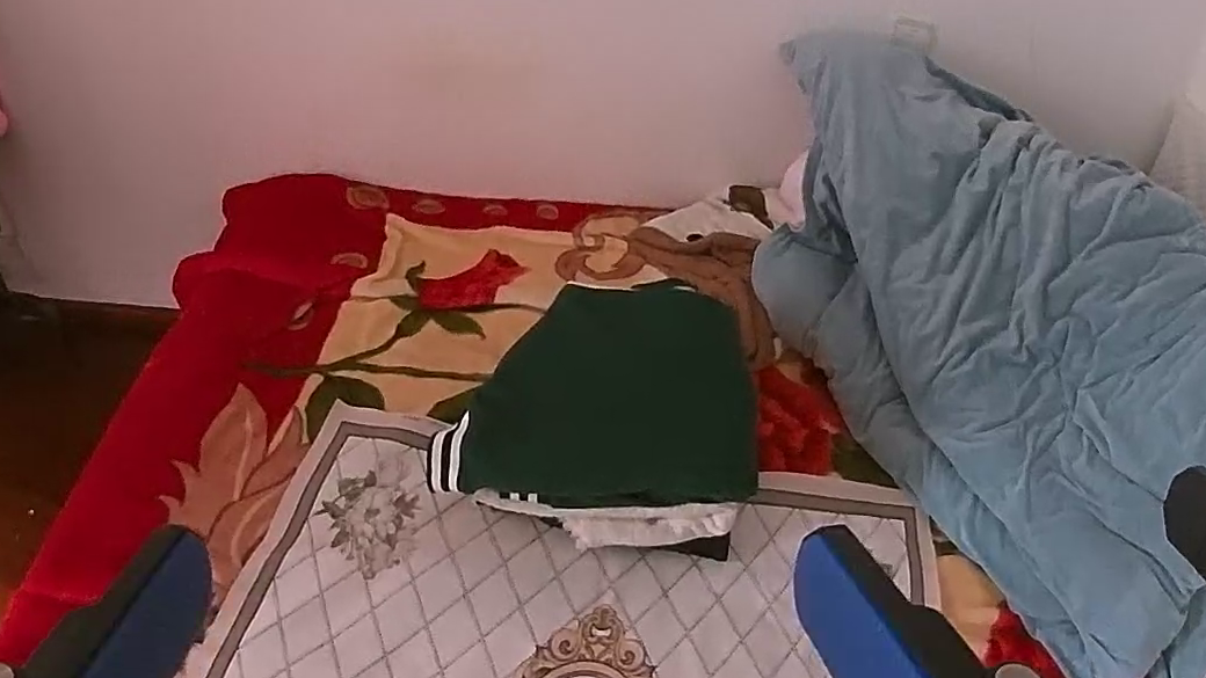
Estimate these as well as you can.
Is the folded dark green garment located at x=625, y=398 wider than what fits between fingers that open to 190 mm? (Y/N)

Y

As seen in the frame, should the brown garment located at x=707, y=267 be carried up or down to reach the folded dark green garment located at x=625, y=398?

Down

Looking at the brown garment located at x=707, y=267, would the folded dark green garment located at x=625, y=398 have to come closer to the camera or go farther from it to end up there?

Farther

